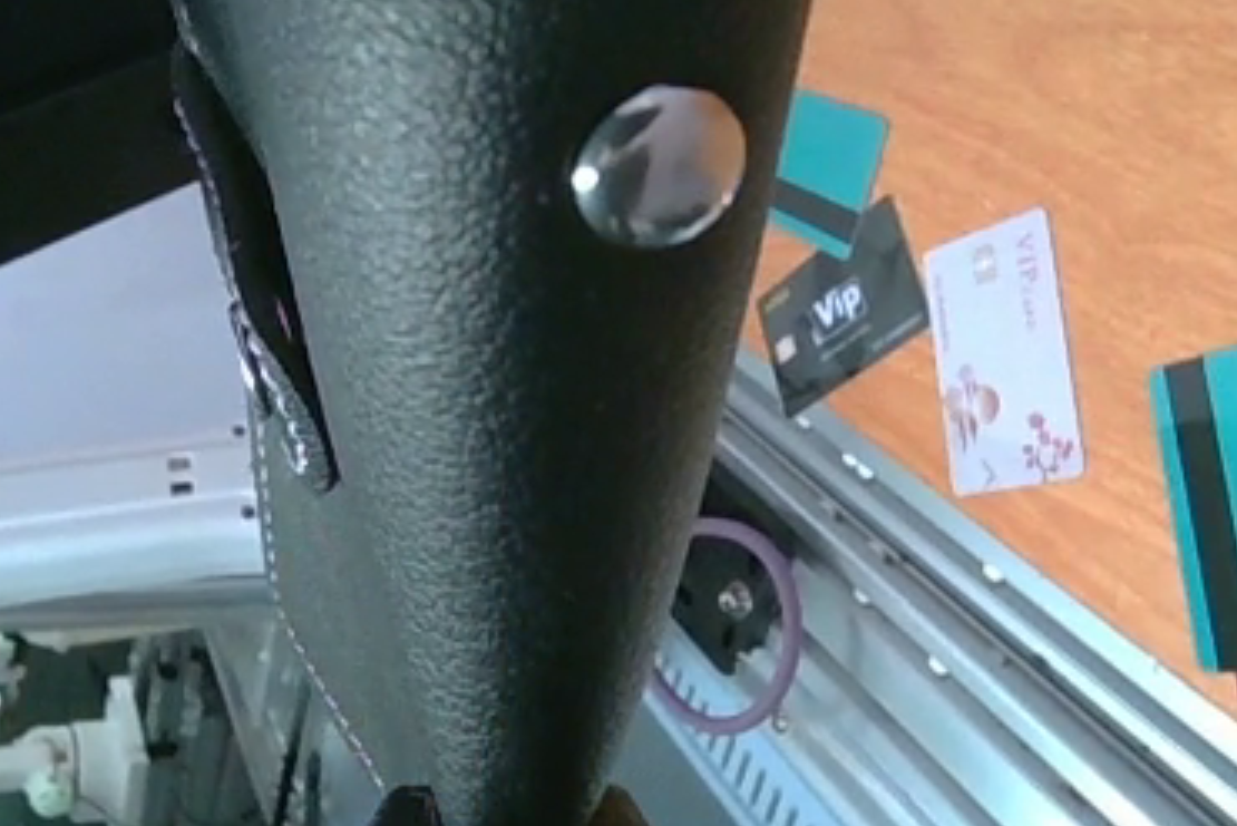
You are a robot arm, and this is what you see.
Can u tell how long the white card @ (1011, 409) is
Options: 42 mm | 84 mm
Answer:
84 mm
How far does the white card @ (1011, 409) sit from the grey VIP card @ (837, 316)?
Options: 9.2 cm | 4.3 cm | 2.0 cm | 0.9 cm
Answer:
9.2 cm
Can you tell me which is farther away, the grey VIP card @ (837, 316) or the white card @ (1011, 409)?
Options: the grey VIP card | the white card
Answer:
the grey VIP card
